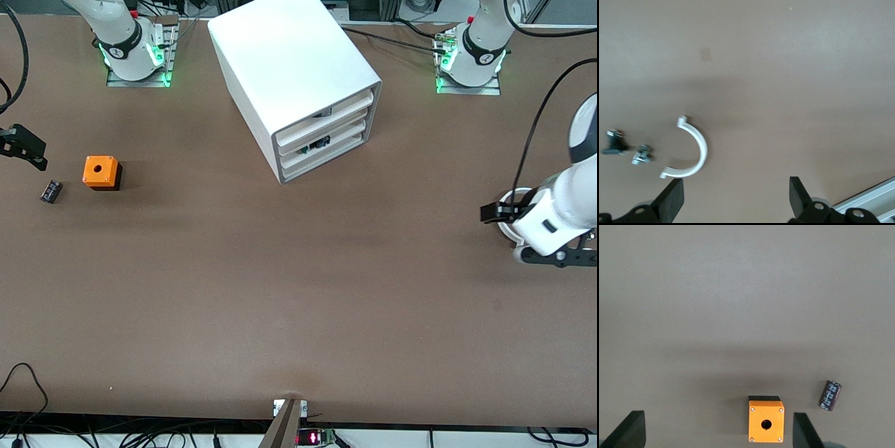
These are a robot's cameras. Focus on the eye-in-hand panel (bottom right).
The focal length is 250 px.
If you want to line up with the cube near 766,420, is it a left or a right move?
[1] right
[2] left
[1] right

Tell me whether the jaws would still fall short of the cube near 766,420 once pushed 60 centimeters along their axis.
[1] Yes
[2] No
[2] No

